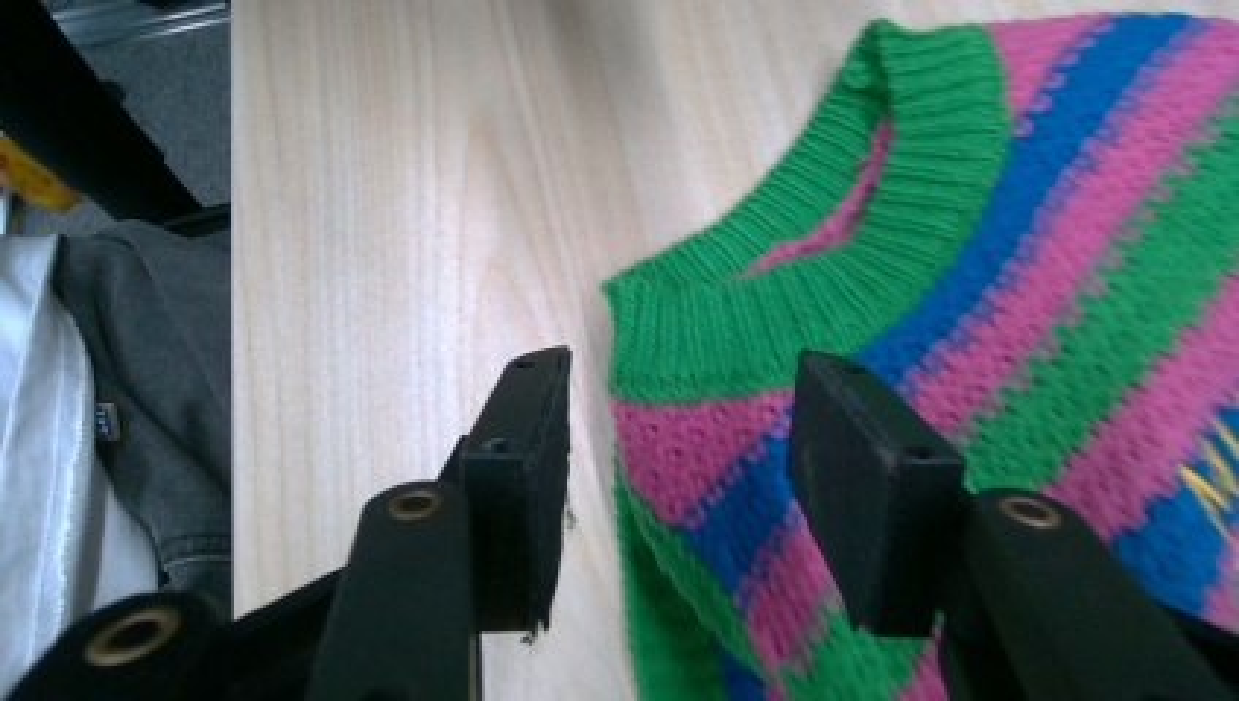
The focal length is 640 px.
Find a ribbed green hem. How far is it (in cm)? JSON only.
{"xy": [717, 325], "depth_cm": 13.8}
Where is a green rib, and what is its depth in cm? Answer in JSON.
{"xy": [1182, 252], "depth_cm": 11.6}
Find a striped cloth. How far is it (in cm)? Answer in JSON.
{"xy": [977, 240], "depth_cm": 12.8}
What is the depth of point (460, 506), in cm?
6.5
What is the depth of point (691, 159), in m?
0.162
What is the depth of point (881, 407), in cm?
7.7
